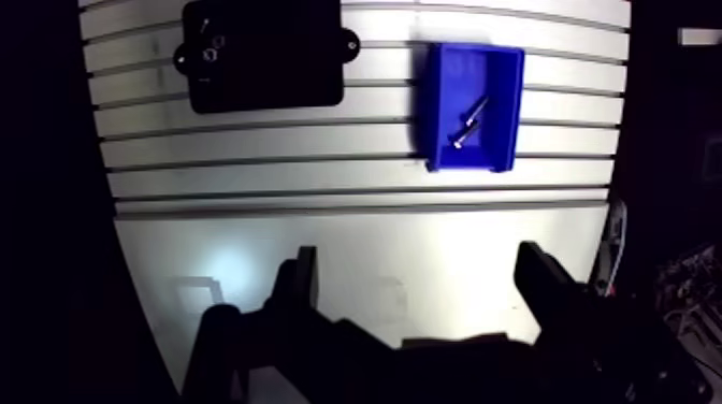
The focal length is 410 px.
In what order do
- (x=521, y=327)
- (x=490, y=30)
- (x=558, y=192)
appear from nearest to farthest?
1. (x=490, y=30)
2. (x=558, y=192)
3. (x=521, y=327)

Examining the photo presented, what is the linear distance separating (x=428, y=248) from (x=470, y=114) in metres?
0.206

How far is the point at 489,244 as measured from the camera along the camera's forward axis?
1.966 ft

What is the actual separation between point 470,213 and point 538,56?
0.245 m

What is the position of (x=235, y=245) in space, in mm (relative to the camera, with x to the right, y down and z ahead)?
(-164, 59, 602)

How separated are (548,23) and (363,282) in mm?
466

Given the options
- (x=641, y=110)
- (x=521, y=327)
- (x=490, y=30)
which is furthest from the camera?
(x=641, y=110)

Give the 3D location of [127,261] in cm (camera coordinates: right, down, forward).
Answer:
(-36.5, 9.3, 61.8)

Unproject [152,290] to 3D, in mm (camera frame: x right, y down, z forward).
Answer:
(-331, 144, 641)

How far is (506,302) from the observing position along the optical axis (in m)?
0.647

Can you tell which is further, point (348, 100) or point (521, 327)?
point (521, 327)

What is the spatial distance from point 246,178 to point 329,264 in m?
0.177

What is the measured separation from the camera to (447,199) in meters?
0.580

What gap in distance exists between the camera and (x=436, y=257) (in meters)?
0.608

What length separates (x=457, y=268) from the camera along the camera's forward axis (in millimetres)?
617

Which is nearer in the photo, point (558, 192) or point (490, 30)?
point (490, 30)

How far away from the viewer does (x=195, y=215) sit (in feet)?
1.923

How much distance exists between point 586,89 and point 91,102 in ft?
2.374

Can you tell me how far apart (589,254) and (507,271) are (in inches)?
6.14

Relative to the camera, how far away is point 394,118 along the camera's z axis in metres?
0.535

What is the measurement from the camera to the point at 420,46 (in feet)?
1.615

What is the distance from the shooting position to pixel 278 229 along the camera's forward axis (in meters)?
0.591

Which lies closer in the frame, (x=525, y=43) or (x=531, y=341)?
(x=525, y=43)
